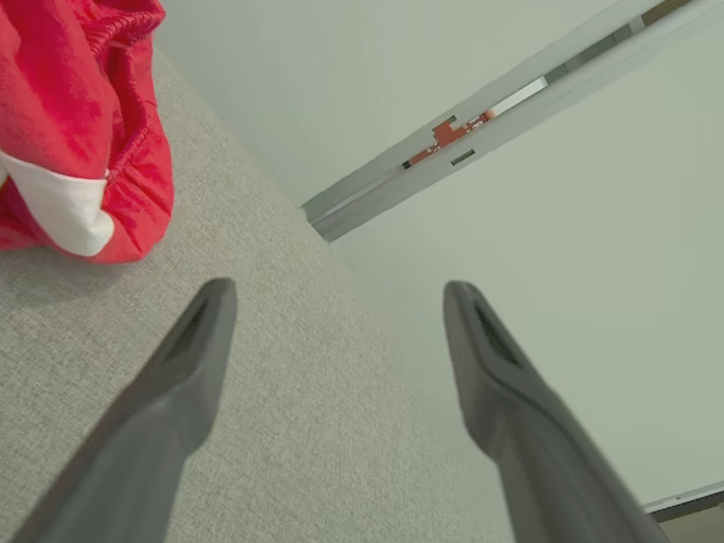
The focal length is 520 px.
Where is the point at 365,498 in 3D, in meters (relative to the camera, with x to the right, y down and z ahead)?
(0.002, 0.141, 0.322)

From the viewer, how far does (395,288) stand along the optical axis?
87.2cm

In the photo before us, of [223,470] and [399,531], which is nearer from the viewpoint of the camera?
[223,470]

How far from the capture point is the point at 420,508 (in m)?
0.38

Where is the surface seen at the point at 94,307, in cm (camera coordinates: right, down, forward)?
(-11.5, 1.6, 21.5)

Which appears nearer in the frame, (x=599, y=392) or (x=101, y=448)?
(x=101, y=448)

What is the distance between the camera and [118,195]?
0.770 feet

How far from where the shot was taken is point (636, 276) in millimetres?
845

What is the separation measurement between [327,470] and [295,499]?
0.120ft

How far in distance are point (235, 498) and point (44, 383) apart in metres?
0.10

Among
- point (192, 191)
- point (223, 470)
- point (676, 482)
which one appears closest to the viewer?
point (223, 470)

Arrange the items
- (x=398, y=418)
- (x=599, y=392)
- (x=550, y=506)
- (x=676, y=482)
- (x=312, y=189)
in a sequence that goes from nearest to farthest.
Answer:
(x=550, y=506)
(x=398, y=418)
(x=312, y=189)
(x=599, y=392)
(x=676, y=482)

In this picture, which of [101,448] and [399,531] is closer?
[101,448]

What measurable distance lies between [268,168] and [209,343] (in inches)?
27.80

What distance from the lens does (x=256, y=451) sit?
0.851 ft

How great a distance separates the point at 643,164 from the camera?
742 mm

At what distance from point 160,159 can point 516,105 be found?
0.56 m

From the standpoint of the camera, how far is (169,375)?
0.08m

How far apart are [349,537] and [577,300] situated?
69.1cm

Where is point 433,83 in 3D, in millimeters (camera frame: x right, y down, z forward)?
(94, -250, 690)

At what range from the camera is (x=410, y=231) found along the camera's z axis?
2.656 feet

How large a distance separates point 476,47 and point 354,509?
576 mm

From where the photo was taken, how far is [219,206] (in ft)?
1.11
